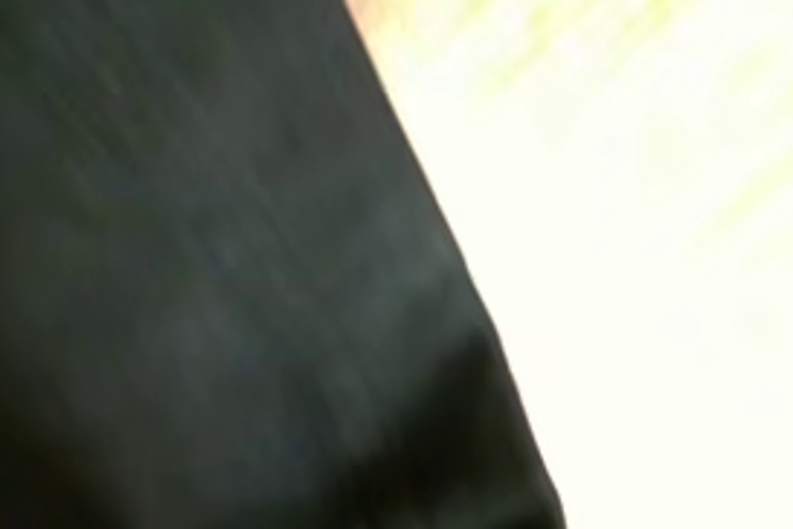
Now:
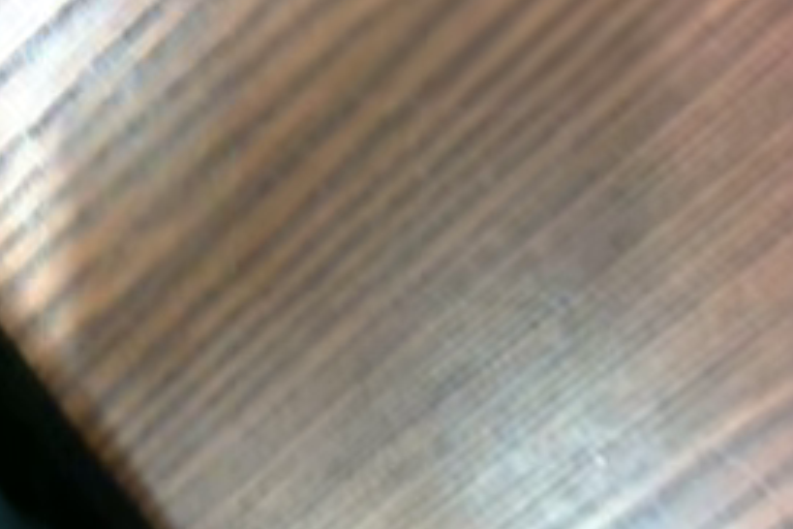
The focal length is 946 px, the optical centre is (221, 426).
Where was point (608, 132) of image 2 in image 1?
out of view
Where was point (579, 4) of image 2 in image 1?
out of view
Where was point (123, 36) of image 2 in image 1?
out of view
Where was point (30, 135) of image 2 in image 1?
out of view
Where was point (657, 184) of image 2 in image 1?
out of view
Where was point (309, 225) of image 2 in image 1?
out of view
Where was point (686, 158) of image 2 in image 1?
out of view
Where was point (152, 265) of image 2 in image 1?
out of view
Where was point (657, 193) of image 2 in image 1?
out of view
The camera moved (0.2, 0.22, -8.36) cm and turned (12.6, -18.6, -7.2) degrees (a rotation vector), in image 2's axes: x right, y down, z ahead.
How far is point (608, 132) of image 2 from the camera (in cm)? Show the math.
In image 1: out of view, so can't triangulate
Estimated depth ~ 15.2 cm
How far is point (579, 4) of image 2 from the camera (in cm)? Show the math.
In image 1: out of view, so can't triangulate
Estimated depth ~ 14.4 cm
